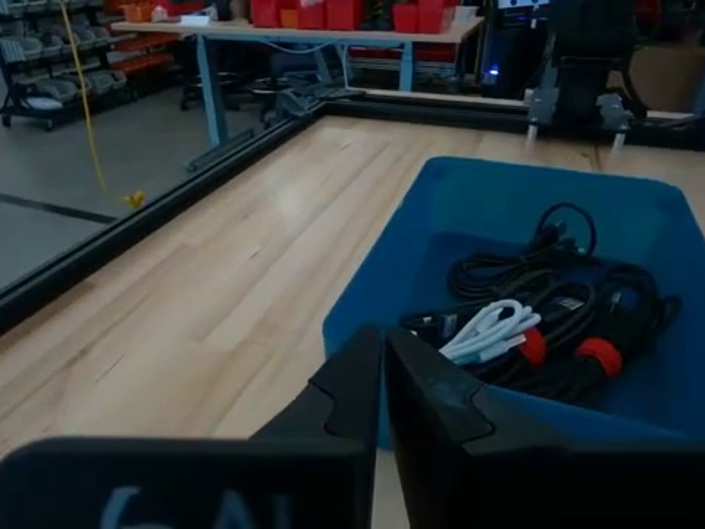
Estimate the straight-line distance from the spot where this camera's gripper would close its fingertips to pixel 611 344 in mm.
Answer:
211

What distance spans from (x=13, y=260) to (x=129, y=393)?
2.416 metres

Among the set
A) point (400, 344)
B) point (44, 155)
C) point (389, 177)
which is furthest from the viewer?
point (44, 155)

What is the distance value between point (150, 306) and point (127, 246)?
0.100 metres

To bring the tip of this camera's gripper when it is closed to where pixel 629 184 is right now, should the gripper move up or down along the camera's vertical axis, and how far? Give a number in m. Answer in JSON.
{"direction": "up", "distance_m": 0.080}

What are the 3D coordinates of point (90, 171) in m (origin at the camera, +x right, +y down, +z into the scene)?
(-1.754, -0.624, 3.143)

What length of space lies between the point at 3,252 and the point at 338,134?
7.535 ft

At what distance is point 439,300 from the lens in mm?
347

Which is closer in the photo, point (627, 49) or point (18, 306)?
point (18, 306)

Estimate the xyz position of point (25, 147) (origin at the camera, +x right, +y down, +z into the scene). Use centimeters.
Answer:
(-248.5, -88.8, 355.5)

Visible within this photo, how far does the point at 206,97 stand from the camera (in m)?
3.190

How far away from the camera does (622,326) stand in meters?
0.284

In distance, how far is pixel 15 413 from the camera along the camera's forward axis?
257mm

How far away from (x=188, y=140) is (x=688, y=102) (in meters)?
3.132

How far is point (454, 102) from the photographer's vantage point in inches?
30.03

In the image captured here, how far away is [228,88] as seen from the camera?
4.144 metres

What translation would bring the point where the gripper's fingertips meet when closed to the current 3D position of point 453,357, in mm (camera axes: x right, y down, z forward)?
(45, 30, 146)

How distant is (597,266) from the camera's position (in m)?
0.376

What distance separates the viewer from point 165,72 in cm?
507.5

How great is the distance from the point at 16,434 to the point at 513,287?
308 mm

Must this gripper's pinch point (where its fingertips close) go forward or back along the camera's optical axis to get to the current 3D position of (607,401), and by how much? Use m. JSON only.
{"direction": "forward", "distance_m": 0.152}

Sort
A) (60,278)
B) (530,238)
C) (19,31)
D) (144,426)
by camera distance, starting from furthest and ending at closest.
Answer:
(19,31) → (530,238) → (60,278) → (144,426)

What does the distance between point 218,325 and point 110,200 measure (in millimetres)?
2779

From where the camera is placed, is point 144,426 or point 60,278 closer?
point 144,426

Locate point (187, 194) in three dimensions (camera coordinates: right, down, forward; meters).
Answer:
(-0.171, -0.072, 0.489)

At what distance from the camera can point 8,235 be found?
2388mm
